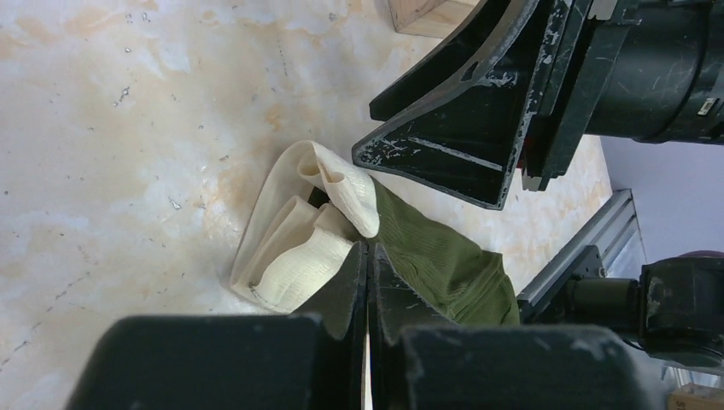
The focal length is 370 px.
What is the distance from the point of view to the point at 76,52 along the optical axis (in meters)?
0.15

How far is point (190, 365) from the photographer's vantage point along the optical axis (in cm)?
3.1

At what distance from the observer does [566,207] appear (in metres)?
0.45

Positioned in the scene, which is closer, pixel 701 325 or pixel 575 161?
pixel 701 325

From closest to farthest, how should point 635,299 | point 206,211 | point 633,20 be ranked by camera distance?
point 633,20 < point 206,211 < point 635,299

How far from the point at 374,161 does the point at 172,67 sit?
0.11m

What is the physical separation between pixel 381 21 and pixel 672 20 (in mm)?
182

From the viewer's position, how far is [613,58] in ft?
0.41

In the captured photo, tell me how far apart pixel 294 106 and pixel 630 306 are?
35.6cm

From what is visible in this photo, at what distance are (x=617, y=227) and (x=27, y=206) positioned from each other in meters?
0.65

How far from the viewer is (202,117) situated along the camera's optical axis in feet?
0.60

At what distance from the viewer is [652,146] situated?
0.57 metres

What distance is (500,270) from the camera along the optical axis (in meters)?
0.32

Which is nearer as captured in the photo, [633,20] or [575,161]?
[633,20]

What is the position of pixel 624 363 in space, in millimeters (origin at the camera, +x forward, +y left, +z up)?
(31, -22, -13)

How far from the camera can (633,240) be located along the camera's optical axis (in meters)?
0.59

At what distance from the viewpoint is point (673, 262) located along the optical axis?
33.0 cm

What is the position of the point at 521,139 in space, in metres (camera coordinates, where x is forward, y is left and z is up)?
(0.147, -0.061, 0.026)

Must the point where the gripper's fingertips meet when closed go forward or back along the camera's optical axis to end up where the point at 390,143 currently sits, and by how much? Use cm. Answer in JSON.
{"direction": "forward", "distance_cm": 3.2}

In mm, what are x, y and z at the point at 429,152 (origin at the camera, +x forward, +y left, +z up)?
(180, -30, 26)

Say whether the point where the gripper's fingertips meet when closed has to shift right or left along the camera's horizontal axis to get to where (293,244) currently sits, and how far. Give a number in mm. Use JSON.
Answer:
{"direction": "left", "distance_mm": 38}

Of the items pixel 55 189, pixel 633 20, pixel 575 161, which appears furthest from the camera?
pixel 575 161

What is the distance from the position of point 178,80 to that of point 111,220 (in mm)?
72

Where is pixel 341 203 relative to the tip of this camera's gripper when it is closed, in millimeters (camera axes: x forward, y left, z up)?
(17, 12, 20)

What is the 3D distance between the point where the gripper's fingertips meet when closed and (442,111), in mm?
70

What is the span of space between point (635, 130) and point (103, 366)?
189mm

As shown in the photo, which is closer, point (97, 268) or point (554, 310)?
point (97, 268)
